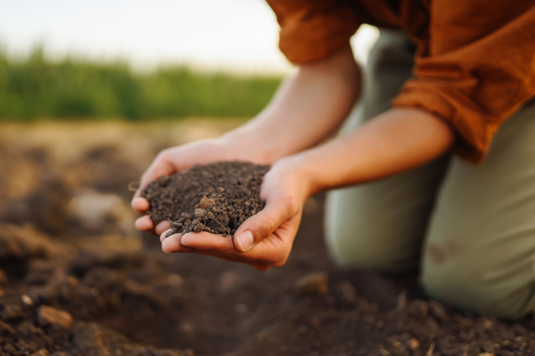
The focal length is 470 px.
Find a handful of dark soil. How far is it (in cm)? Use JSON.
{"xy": [208, 198], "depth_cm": 48.7}
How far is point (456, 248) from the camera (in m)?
0.666
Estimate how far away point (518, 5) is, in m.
0.500
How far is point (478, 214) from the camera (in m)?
0.650
